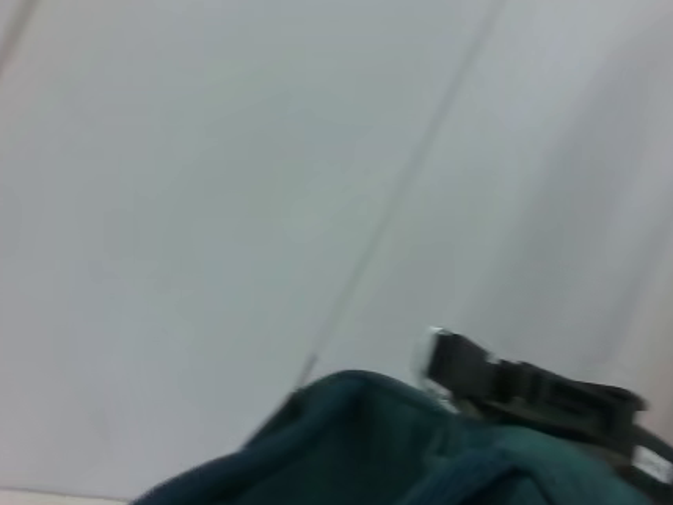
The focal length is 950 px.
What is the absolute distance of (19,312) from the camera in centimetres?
52.5

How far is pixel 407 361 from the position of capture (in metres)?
0.880

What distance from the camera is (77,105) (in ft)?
1.633

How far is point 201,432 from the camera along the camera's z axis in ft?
2.268

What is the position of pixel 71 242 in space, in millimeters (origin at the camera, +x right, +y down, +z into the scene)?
(-149, -6, 531)

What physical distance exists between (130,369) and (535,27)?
17.72 inches

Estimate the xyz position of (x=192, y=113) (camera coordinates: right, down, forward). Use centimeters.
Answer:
(-8.5, -8.2, 56.0)

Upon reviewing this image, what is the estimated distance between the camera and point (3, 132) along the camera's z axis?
47.2cm

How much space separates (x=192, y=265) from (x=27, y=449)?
14.9 cm

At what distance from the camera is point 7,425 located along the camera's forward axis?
21.73 inches

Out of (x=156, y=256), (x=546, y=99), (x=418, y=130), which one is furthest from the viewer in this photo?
(x=546, y=99)

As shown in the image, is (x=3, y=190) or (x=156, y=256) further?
(x=156, y=256)

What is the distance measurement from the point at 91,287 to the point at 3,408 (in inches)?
3.33

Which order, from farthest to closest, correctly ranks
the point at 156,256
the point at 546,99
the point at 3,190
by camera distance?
the point at 546,99, the point at 156,256, the point at 3,190

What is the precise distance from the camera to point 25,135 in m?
0.481

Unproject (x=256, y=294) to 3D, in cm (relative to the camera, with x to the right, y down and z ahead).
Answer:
(-5.7, 3.0, 67.4)

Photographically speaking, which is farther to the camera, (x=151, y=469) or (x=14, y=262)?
(x=151, y=469)

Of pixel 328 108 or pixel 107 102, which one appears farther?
pixel 328 108

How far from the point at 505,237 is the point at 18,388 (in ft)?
1.717

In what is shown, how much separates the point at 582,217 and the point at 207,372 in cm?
53.1

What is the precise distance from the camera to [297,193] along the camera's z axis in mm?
663

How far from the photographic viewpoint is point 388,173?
73.6 centimetres

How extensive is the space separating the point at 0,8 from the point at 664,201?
3.112ft
